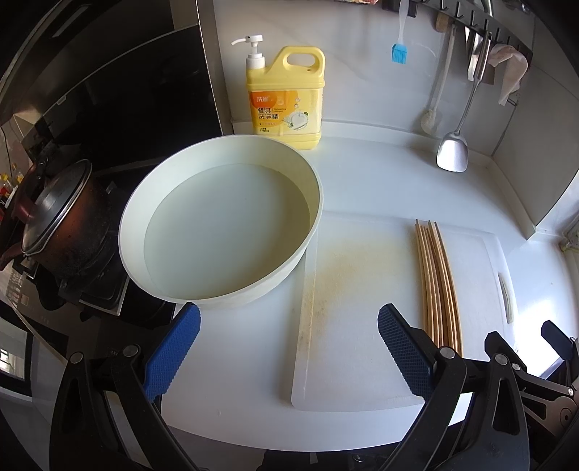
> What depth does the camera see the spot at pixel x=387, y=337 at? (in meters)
0.097m
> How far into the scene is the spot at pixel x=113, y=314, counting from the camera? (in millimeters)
257mm
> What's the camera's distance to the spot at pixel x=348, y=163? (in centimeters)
41.5cm
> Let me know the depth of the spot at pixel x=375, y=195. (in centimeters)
36.5cm
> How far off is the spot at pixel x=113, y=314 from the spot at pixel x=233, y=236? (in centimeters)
24.1cm
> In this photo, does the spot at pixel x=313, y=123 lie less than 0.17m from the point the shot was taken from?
no
